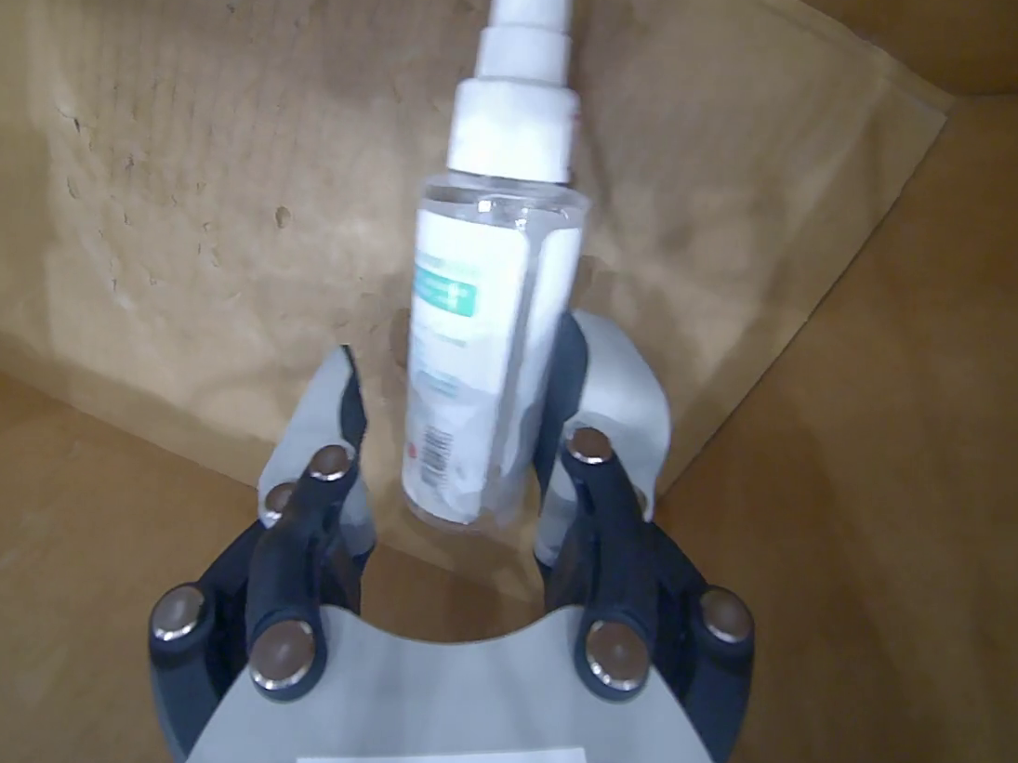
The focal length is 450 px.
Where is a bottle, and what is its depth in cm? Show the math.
Position in the image: (499, 227)
Endpoints: (417, 214), (580, 250)
Span in pixels = √((580 − 417)² + (250 − 214)²) = 167 px
Actual span ≈ 3.4 cm
Distance = focal length × actual span / span in pixels = 450 × 3.4 / 167 = 9.2 cm
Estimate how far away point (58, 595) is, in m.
0.134
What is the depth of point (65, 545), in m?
0.146
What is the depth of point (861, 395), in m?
0.105
